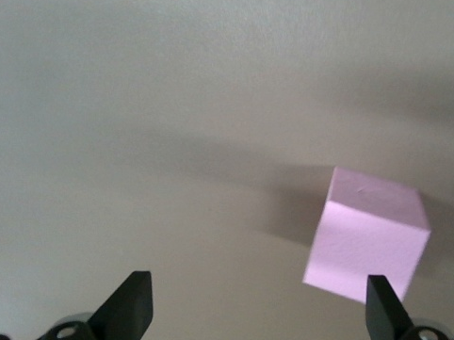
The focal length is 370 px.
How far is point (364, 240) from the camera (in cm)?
21.4
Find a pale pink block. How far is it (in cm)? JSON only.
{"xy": [372, 229], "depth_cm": 21.2}
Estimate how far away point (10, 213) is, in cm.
35.8
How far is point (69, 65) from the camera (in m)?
0.297
